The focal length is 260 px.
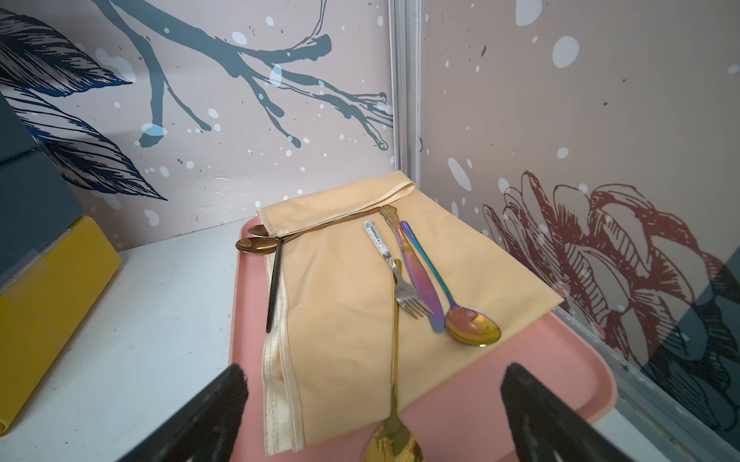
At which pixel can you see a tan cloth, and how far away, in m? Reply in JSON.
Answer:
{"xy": [340, 299], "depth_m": 0.267}

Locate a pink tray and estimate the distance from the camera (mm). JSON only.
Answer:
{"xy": [561, 360], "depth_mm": 201}

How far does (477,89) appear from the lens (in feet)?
1.168

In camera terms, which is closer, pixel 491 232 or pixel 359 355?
pixel 359 355

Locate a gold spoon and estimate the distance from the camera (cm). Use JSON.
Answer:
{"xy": [394, 436], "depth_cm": 16.9}

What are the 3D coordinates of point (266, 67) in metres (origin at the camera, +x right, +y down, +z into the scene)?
(-0.174, -0.251, 0.432)

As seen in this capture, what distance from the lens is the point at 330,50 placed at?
45.8 cm

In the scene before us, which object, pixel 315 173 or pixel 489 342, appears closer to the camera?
pixel 489 342

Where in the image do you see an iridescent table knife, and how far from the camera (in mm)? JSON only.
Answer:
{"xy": [419, 280], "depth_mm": 281}

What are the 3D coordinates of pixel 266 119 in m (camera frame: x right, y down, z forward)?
(-0.186, -0.181, 0.462)

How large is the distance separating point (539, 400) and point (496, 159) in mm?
332

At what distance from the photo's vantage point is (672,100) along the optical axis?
0.192 m

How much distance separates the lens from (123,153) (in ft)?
1.325

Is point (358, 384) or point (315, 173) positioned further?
point (315, 173)

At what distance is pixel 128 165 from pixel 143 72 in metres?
0.135

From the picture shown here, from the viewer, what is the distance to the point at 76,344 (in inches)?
10.03

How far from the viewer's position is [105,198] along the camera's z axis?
0.415 meters

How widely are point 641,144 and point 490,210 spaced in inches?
7.38

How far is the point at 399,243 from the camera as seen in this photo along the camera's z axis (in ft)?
1.094

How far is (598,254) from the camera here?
0.265 meters

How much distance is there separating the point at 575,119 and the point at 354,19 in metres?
0.384
